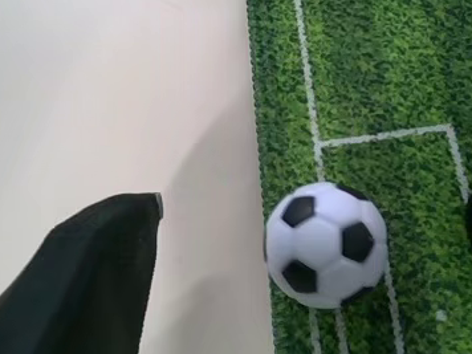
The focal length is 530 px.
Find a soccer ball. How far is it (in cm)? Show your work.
Pixel: (325, 245)
Endpoints: (326, 182), (326, 309)
Span in pixels = 309 - 182 = 127 px
Actual span ≈ 2.4 cm
Distance = focal length * actual span / span in pixels = 530 * 2.4 / 127 = 10.0 cm
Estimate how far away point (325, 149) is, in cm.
12.0
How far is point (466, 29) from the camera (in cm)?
12.7
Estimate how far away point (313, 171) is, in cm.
11.9
